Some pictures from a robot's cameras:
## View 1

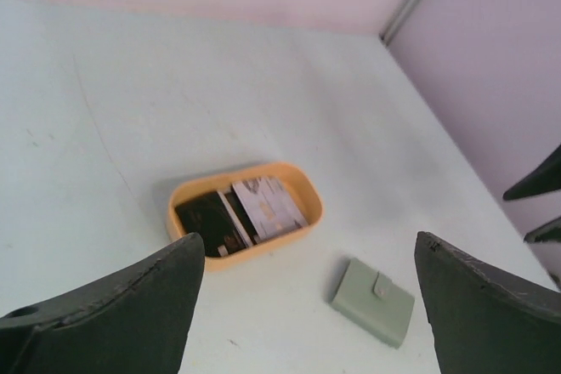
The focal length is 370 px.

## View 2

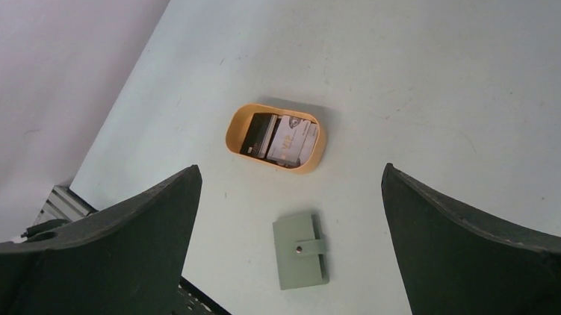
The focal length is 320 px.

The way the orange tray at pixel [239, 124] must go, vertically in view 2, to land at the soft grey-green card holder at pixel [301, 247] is down.
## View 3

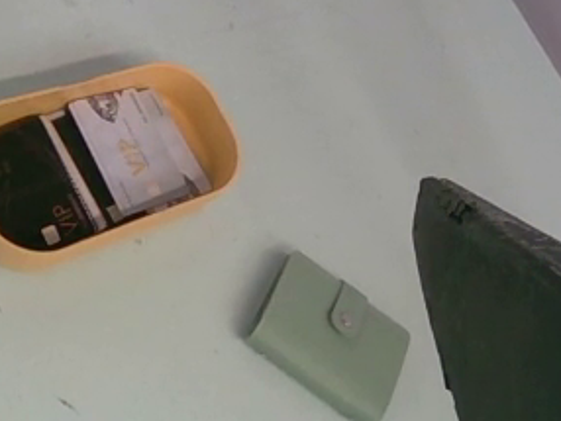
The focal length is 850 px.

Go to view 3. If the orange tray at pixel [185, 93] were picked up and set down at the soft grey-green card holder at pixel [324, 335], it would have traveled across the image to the right.
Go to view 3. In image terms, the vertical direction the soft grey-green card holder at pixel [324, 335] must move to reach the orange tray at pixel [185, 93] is up.
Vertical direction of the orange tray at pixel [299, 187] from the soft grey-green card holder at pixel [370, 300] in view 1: up
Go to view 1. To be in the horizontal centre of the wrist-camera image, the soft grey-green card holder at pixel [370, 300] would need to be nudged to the left.
